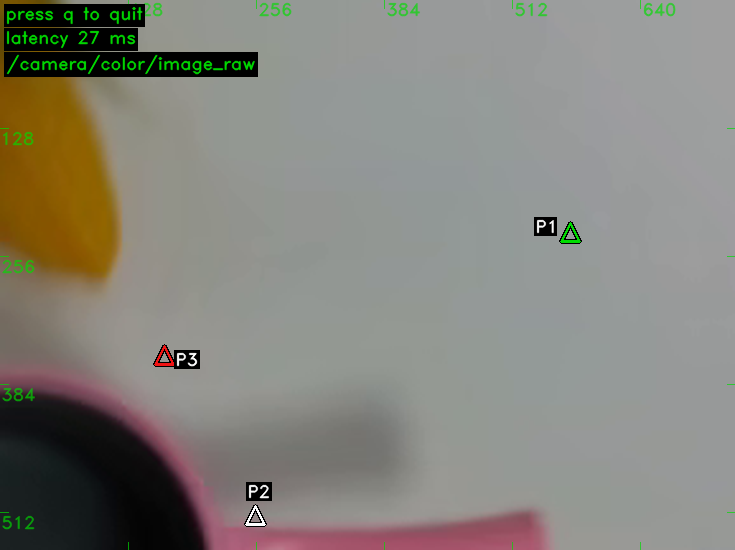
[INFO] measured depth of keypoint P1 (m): 0.423
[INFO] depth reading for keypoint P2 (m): 0.368
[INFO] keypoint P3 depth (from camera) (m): 0.370
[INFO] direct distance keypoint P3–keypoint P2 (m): 0.054
